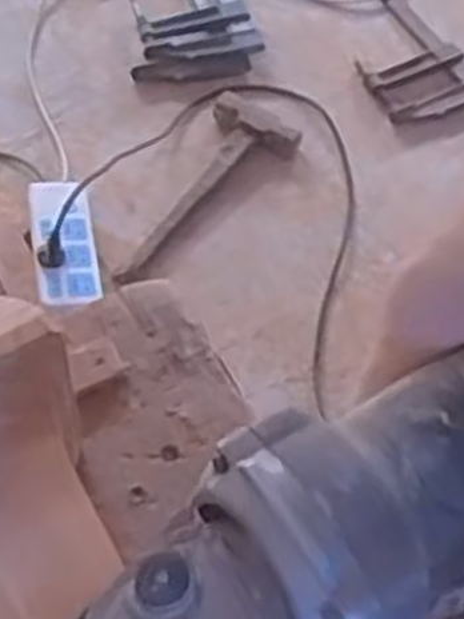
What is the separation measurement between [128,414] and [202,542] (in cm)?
21.3

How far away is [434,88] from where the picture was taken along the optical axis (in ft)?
5.11

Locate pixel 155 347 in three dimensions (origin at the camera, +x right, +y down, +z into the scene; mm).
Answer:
(-38, 19, 520)

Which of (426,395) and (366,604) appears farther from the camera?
(426,395)

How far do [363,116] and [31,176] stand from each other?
0.49 meters

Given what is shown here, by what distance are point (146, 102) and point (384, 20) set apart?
42.1 centimetres

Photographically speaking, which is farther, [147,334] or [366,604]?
[147,334]

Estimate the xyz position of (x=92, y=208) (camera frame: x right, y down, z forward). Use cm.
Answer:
(-18.5, -13.4, 137.0)

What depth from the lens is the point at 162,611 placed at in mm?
279

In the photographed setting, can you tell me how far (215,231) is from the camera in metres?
1.40

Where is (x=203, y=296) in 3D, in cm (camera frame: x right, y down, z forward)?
(-3.7, -1.7, 134.8)

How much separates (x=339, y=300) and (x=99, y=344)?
878mm

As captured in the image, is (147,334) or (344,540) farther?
(147,334)

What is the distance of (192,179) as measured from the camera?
4.672 ft

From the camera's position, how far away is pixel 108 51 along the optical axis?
1.53 metres

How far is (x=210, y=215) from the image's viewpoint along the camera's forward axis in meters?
1.41

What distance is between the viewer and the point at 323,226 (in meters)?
1.43

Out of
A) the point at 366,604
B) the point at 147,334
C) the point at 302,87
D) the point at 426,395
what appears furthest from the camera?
the point at 302,87

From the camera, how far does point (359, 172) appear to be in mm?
1472

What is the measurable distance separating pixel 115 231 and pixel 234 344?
0.22 metres

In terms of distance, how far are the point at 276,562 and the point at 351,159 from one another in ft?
4.13

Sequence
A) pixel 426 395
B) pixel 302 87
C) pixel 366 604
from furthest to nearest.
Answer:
pixel 302 87 → pixel 426 395 → pixel 366 604

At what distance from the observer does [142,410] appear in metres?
0.50
